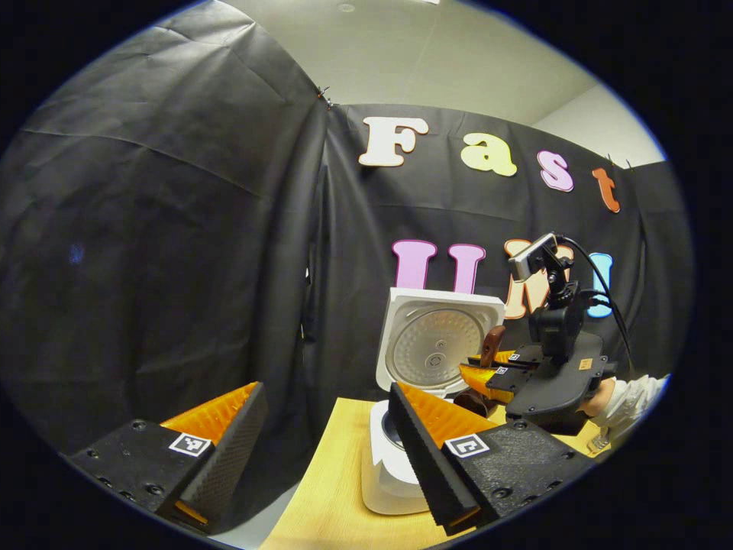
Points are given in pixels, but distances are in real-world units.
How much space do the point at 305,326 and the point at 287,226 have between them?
383mm

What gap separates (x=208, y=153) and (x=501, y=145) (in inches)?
41.19

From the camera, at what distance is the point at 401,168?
2.775ft

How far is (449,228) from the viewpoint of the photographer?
805 mm

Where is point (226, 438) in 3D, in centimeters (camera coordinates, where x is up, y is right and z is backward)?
(-8.0, -5.6, -6.9)

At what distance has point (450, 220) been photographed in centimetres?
80.4

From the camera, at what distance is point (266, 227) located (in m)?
0.547

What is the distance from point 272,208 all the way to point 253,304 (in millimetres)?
283

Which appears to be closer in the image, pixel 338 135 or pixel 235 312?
pixel 235 312

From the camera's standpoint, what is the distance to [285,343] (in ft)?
2.106

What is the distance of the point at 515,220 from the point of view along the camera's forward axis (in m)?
0.756

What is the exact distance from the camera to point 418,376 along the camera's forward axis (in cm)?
43.0

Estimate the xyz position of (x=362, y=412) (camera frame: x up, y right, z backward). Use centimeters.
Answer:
(-44.9, 0.3, -60.0)

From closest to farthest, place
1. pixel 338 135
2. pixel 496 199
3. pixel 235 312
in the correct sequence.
pixel 235 312
pixel 496 199
pixel 338 135

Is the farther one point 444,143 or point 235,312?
point 444,143

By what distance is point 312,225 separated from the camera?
0.780 meters

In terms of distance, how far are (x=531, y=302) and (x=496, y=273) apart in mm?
188

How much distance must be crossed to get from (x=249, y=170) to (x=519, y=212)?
887 millimetres

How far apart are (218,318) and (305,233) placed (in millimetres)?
422

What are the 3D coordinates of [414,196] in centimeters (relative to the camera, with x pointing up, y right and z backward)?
(31.9, 18.2, -83.1)

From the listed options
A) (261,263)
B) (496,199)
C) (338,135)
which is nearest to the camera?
(261,263)

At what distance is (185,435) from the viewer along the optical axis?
0.181 ft

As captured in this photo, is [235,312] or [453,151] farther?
[453,151]
